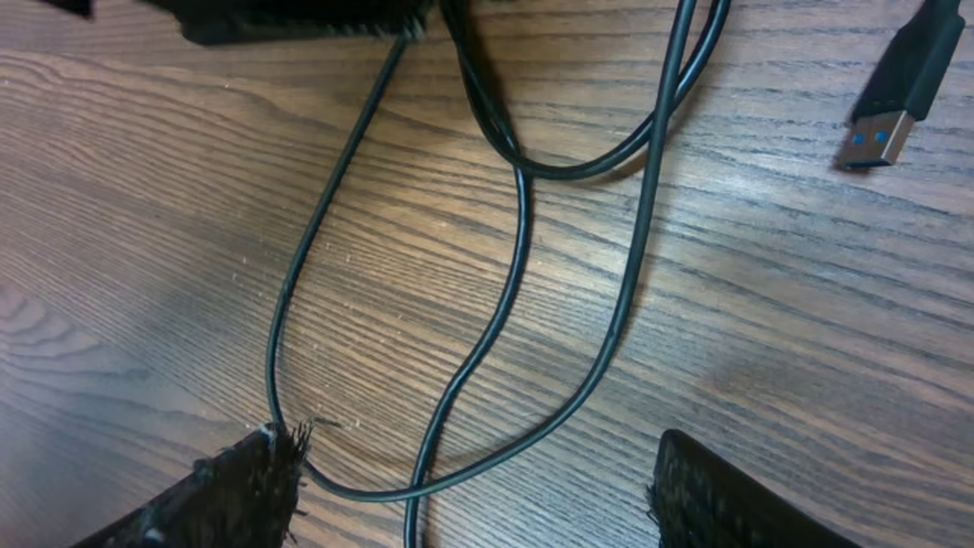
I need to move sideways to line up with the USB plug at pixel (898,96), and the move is 0.10 m to the right.
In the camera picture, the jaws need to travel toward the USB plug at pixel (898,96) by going up.
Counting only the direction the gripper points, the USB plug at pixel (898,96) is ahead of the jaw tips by 0.06 m.
